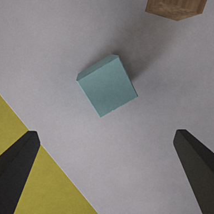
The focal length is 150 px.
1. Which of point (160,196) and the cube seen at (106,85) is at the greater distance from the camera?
point (160,196)
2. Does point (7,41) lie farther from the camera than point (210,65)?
no
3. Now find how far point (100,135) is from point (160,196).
17.9 cm
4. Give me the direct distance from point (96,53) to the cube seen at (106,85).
5.4 cm
